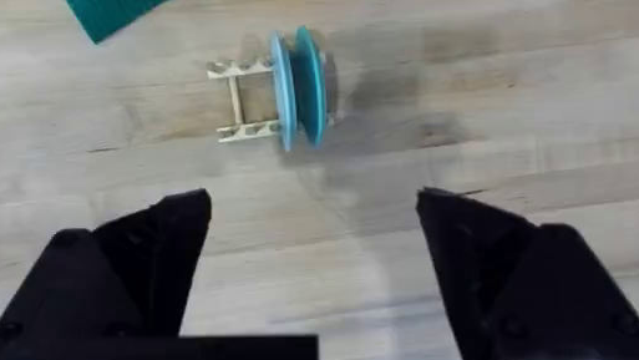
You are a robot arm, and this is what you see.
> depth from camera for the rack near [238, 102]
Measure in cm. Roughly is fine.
around 49 cm
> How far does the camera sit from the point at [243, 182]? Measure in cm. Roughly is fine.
around 51 cm
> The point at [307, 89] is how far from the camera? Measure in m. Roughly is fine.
around 0.40 m
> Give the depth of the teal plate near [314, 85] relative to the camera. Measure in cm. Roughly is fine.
around 39 cm
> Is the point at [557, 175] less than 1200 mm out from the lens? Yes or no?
yes
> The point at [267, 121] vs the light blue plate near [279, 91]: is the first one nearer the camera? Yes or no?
no
